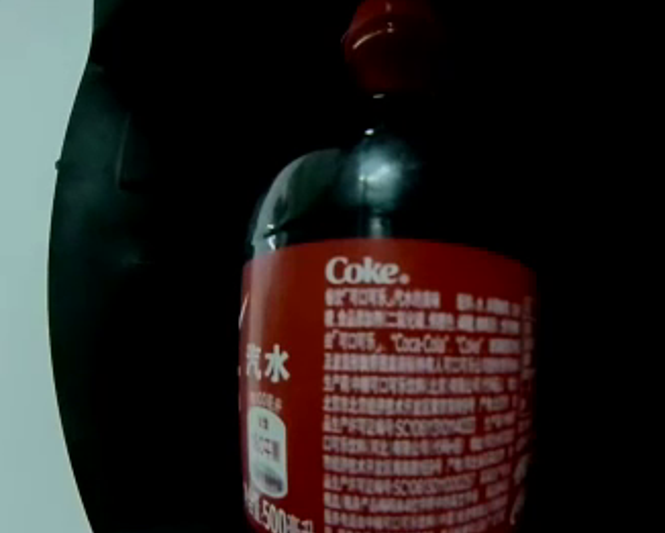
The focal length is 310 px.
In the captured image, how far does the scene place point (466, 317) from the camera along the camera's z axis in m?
0.07

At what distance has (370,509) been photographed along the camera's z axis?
2.20 inches

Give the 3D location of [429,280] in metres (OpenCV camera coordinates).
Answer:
(0.022, 0.003, 0.068)

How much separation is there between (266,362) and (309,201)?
0.04 meters

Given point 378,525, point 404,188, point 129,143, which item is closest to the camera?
point 378,525

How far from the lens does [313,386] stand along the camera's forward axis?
0.07 m

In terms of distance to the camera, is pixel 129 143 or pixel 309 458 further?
pixel 129 143

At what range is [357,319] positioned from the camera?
0.07 m

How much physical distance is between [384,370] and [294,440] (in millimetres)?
29

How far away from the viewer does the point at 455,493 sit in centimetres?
5.7

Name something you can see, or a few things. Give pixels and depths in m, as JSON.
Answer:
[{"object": "Coke bottle", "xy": [384, 413], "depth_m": 0.061}]

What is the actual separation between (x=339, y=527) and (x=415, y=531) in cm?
1.9

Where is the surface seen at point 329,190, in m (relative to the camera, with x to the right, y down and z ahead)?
(-0.001, -0.020, 0.083)

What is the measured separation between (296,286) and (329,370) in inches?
0.87

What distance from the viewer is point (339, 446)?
62mm

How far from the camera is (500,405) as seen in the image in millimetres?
67

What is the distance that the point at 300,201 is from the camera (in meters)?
0.09

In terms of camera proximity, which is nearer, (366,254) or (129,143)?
(366,254)
